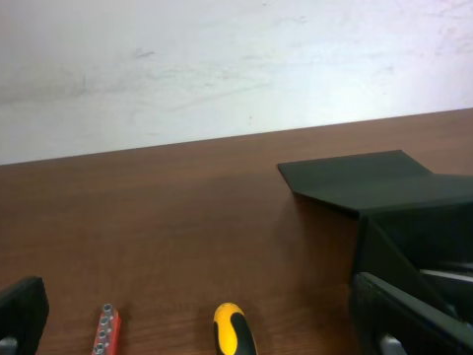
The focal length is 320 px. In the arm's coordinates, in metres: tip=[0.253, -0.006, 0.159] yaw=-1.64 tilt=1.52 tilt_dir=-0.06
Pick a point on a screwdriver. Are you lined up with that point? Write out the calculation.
Screwdriver: at (233, 331)
Where the gripper would land if it went straight down: below the picture
Error right in the picture ≈ 0.012 m
Error up in the picture ≈ 0.086 m
Picture right, in the arm's axes = (cos(yaw), sin(yaw)) = (cos(-1.64), sin(-1.64)) = (-0.069, -0.998)
Picture up, in the arm's axes = (-sin(yaw), cos(yaw)) = (0.998, -0.069)
Move = error right × picture right + error up × picture up = 0.012 × (-0.069, -0.998) + 0.086 × (0.998, -0.069) = (0.085, -0.018) m
New position = tip + move = (0.253, -0.006) + (0.085, -0.018) = (0.338, -0.024) m
Length of the move = √(0.085² + (-0.018)²) = 0.087 m
Lined up (within 0.02 m)? 0.087 ≥ 0.02, so no
